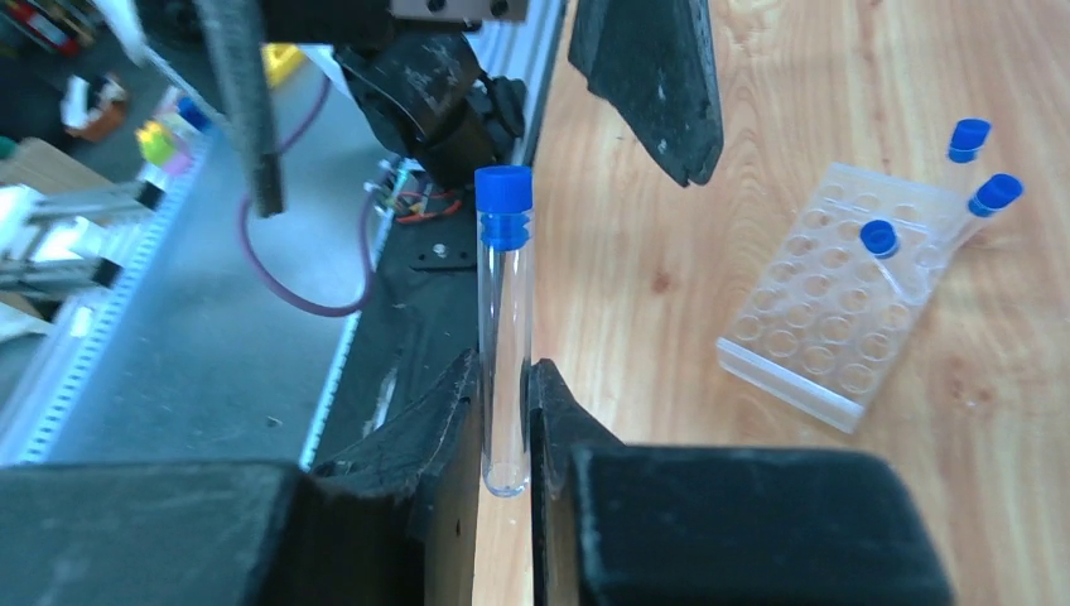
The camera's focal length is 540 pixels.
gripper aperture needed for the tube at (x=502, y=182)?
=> Maybe 0.4 in.
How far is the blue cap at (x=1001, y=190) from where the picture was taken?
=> I'd say 8.8 in.
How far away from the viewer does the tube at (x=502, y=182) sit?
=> I'd say 4.3 in.
